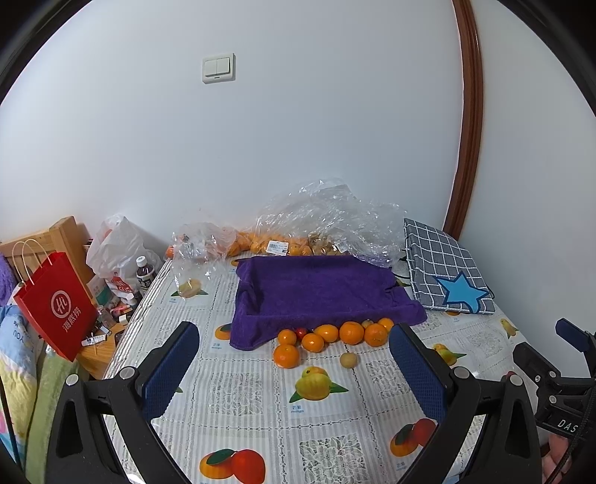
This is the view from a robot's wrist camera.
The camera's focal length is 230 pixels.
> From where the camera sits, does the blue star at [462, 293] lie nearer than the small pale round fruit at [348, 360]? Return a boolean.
false
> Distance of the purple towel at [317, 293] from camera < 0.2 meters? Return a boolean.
false
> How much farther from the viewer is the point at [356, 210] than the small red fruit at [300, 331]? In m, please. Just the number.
0.217
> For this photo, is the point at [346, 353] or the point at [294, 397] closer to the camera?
point at [294, 397]
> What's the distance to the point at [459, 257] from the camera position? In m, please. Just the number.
0.558
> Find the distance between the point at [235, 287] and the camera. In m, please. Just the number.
0.504
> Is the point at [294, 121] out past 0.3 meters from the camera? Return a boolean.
true
